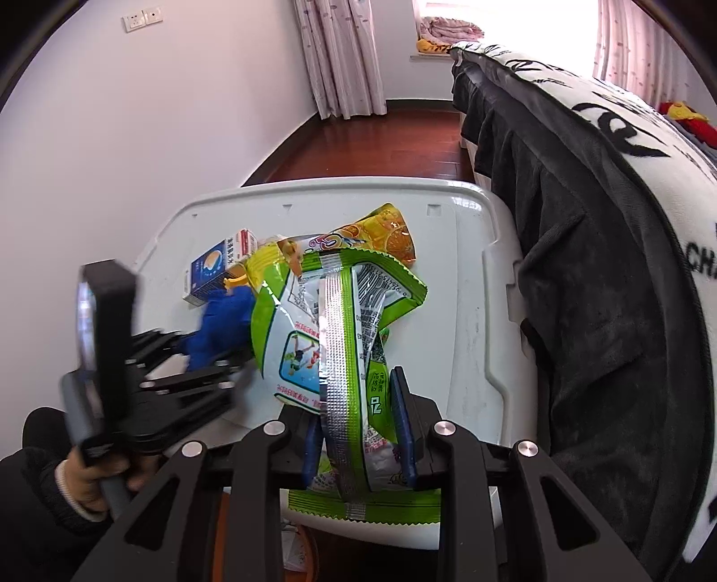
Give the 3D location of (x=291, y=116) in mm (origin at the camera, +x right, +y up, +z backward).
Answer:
(-411, 1145, -1293)

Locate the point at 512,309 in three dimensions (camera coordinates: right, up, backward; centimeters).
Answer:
(14.9, 0.1, -24.2)

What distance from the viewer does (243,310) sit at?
8.20 inches

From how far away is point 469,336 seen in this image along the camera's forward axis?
0.244 metres

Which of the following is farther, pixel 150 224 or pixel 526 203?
pixel 150 224

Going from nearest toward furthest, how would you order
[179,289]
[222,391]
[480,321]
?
[222,391] → [480,321] → [179,289]

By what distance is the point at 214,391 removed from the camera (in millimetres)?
158

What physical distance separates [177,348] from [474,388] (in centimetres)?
26.2

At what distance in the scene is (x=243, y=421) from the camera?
227mm

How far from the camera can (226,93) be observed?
781mm

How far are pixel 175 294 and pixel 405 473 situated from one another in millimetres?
405

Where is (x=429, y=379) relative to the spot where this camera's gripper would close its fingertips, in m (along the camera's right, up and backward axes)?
(0.057, -0.023, -0.098)

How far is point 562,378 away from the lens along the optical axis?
0.182 metres

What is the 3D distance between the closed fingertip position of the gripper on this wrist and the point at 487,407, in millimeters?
136

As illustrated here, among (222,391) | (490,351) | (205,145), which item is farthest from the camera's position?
(205,145)

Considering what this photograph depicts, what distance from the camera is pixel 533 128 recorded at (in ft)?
0.763

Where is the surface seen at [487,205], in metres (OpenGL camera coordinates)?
(0.176, 0.147, -0.336)

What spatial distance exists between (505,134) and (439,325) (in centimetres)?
30.2

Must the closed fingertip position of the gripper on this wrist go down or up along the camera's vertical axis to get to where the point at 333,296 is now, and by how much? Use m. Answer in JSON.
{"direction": "up", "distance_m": 0.042}

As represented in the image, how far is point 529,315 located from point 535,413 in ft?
0.293

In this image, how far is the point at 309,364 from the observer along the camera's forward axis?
3.44 inches

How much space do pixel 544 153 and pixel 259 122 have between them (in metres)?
1.318

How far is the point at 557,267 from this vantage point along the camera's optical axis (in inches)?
7.81

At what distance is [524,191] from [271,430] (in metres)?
0.341

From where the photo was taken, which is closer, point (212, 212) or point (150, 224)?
point (212, 212)

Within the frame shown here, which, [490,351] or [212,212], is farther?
[212,212]

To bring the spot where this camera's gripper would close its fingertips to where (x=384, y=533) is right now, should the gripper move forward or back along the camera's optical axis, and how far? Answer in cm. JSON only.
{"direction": "forward", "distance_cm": 2.7}
